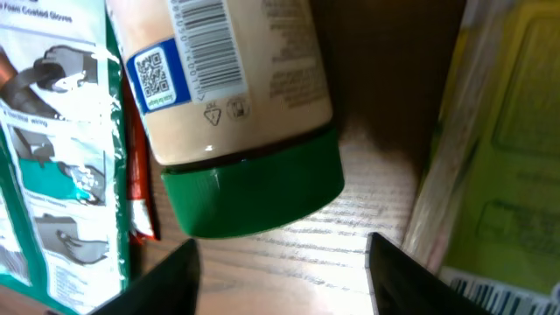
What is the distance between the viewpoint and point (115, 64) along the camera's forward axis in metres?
0.127

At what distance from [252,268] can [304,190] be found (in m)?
0.101

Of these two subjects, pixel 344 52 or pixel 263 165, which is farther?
pixel 344 52

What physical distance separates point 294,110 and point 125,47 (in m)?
0.050

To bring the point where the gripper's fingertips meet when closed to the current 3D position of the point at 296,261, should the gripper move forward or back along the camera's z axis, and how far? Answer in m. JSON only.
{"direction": "forward", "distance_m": 0.059}

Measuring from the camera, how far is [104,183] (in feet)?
0.491

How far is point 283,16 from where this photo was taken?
77mm

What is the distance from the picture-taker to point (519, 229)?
66 millimetres

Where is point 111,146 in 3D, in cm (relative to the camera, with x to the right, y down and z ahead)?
(-8.4, -0.5, 14.3)

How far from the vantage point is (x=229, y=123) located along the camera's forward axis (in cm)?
7.5

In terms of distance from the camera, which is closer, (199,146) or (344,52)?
(199,146)

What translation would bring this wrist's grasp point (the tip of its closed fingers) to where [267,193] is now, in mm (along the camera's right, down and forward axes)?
(-3, -25, -17)

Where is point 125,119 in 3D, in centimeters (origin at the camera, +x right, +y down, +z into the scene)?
(-7.7, -1.9, 14.3)

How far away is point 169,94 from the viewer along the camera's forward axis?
76 millimetres

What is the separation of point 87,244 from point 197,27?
0.516 feet

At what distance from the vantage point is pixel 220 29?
7.1 centimetres

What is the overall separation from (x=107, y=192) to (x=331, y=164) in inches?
5.00

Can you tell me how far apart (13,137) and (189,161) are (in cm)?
13.0

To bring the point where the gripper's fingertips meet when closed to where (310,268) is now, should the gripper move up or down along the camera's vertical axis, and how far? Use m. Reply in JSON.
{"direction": "down", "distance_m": 0.025}

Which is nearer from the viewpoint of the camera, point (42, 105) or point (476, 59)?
point (476, 59)

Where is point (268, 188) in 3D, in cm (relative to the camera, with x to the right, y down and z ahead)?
(-0.3, 0.9, 7.8)

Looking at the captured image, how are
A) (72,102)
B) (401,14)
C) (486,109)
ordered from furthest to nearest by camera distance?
(72,102) → (401,14) → (486,109)

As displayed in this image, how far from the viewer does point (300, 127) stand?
0.271 feet

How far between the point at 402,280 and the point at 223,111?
2.38 inches

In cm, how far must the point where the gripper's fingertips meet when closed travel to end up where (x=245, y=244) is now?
7.0

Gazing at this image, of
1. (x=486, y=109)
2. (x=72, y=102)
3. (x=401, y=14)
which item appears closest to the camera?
(x=486, y=109)

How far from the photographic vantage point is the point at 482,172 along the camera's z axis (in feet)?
0.220
